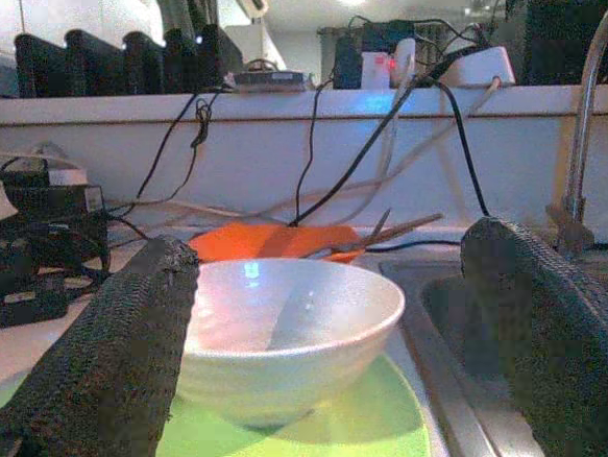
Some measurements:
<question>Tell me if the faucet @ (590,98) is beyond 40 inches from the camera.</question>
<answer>no</answer>
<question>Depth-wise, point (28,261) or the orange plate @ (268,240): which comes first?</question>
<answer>point (28,261)</answer>
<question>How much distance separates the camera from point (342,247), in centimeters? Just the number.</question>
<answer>40.9</answer>
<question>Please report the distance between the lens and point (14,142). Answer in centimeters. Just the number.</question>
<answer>64.8</answer>
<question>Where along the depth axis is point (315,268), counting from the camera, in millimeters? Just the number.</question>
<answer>309</answer>
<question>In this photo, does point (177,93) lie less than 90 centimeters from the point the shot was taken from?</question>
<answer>yes</answer>
